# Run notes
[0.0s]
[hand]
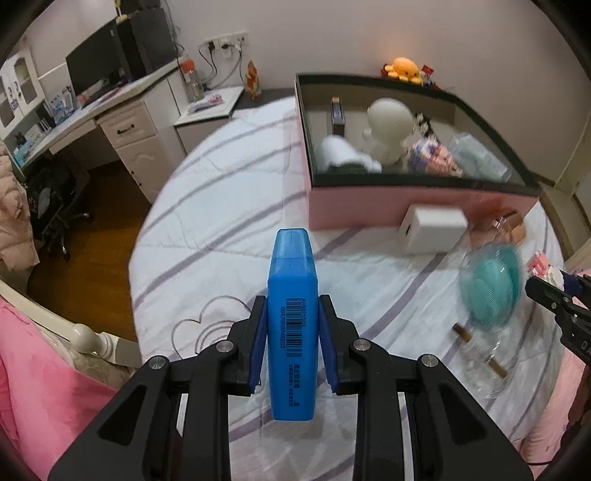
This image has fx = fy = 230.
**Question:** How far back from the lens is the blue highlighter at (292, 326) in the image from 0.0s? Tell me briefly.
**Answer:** I'd say 0.102 meters.

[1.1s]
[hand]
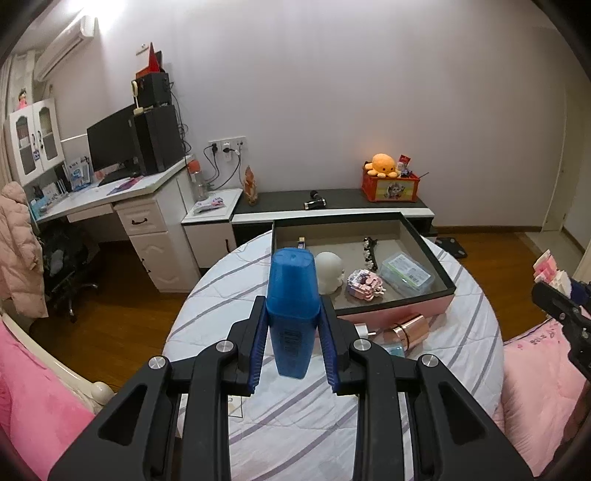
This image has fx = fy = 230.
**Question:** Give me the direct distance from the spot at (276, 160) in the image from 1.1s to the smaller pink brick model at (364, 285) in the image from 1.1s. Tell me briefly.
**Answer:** approx 1.195 meters

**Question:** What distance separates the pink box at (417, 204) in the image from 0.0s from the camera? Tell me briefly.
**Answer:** It's 0.156 meters away.

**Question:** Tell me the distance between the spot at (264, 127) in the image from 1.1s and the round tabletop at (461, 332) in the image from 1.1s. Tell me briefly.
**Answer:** Looks like 1.351 meters.

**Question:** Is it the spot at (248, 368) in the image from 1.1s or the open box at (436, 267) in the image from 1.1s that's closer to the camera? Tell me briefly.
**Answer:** Should be the spot at (248, 368) in the image from 1.1s.

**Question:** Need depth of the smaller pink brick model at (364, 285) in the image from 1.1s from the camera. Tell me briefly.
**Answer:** Maybe 0.339 meters.

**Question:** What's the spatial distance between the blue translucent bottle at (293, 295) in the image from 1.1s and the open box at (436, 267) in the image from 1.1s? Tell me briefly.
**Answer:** 0.337 meters or so.

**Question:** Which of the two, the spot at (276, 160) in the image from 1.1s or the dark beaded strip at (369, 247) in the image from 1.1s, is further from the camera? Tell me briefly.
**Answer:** The spot at (276, 160) in the image from 1.1s is the farther one.

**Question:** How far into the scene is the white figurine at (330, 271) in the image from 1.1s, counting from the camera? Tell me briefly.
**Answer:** 0.328 meters.

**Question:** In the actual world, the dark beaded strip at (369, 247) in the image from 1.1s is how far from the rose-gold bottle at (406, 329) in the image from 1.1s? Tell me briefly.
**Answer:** Roughly 0.207 meters in a straight line.

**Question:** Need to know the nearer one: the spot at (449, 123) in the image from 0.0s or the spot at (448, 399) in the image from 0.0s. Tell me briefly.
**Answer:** I'd say the spot at (448, 399) in the image from 0.0s.

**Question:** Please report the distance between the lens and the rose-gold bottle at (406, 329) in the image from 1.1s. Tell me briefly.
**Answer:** About 0.252 meters.

